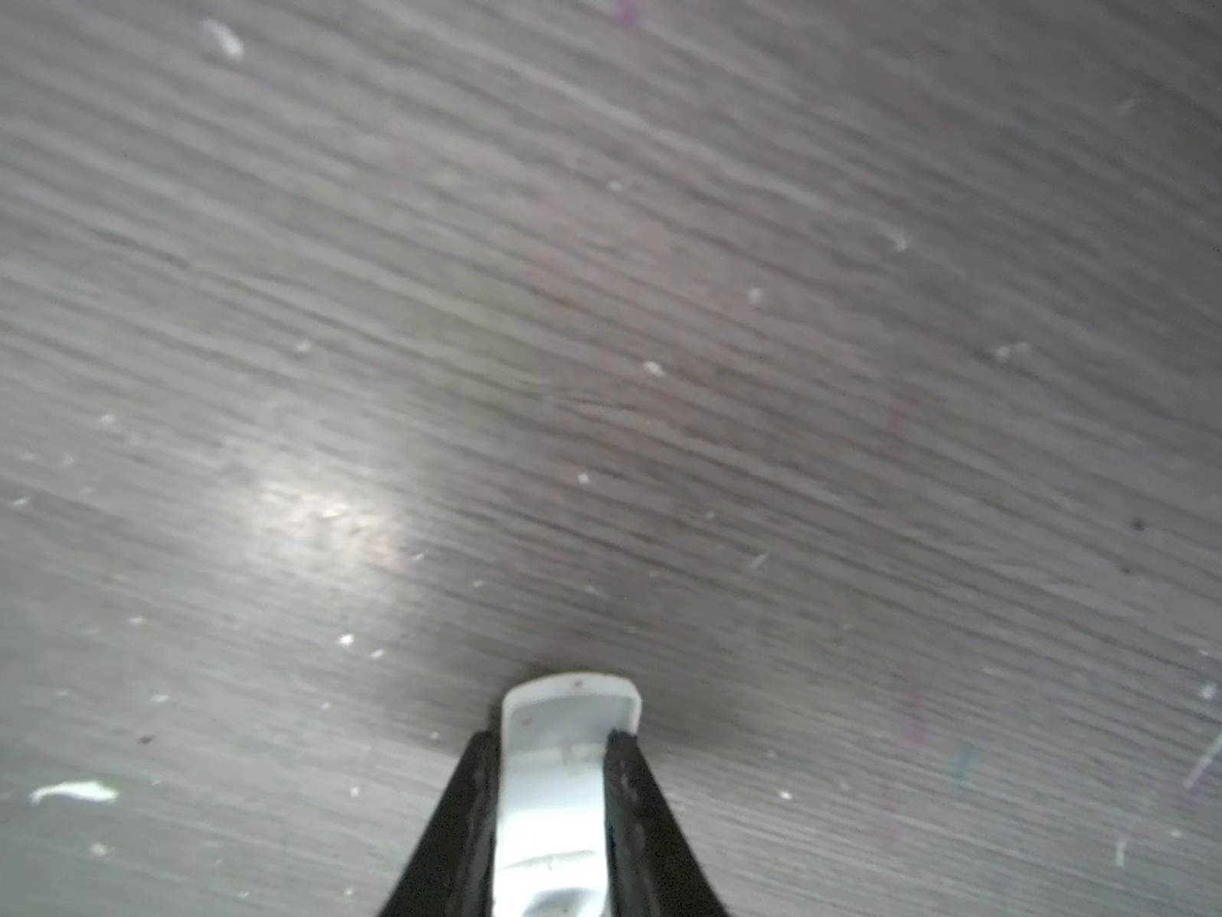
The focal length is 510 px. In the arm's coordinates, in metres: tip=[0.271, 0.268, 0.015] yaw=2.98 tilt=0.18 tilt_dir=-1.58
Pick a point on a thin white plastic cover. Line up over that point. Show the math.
Thin white plastic cover: at (564, 714)
Spot straight below the gripper: (548, 743)
Gap right in the picture ≈ 0.003 m
Gap up in the picture ≈ 0.007 m
Picture right, in the arm's axes = (cos(yaw), sin(yaw)) = (cos(2.98), sin(2.98)) = (-0.987, 0.161)
Picture up, in the arm's axes = (-sin(yaw), cos(yaw)) = (-0.161, -0.987)
Move = gap right * picture right + gap up * picture up = 0.003 * (-0.987, 0.161) + 0.007 * (-0.161, -0.987) = (-0.004, -0.006) m
Target = tip + move = (0.271, 0.268) + (-0.004, -0.006) = (0.267, 0.262) m
Distance to move = sqrt((-0.004)^2 + (-0.006)^2) = 0.007 m
Lined up before the move (within 0.02 m)? 0.007 < 0.02, so yes
